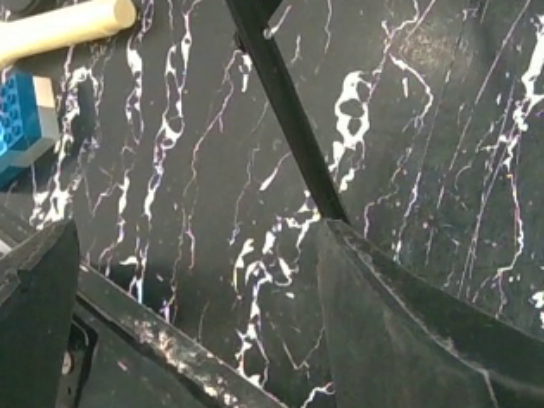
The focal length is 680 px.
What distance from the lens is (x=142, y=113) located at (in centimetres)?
52.3

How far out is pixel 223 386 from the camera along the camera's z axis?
47.2 centimetres

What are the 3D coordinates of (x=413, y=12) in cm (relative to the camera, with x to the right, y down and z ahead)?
(7.6, -10.3, 36.8)

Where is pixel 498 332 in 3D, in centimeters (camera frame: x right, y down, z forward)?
(2.8, 1.6, 9.1)

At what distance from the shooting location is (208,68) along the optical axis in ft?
1.556

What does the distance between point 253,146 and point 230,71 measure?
57 mm

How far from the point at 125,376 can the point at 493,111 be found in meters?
0.341

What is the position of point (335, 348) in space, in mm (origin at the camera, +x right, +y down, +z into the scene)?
(12, 27, 134)

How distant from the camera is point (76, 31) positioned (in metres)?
0.548

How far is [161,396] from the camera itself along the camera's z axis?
0.498 m

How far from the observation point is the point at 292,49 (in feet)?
1.390

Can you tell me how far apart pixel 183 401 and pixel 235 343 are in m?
0.072

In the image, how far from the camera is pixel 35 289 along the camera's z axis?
11.2cm

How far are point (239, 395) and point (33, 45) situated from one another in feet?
1.180

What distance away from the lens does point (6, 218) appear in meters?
0.665

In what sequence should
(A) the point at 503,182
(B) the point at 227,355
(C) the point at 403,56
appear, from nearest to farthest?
(A) the point at 503,182
(C) the point at 403,56
(B) the point at 227,355

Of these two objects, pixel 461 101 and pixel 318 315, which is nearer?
pixel 461 101

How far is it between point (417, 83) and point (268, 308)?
16.4 cm

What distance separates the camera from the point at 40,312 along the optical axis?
0.377ft

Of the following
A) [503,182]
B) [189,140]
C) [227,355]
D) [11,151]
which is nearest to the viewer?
[503,182]

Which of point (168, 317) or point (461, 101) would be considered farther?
point (168, 317)

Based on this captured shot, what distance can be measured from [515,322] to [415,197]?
0.077 meters

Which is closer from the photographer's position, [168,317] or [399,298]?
[399,298]
